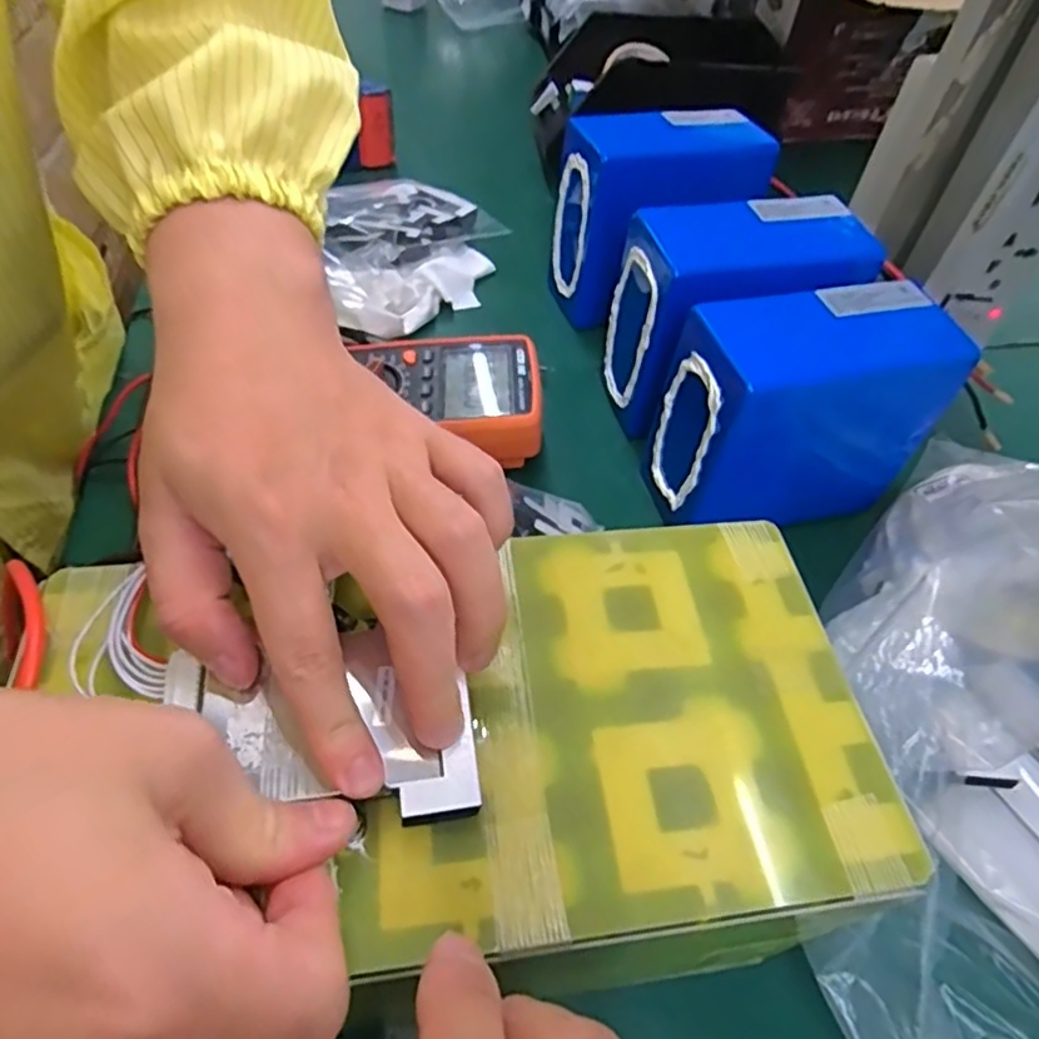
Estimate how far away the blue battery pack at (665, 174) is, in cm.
57.9
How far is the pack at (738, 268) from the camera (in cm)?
49.8
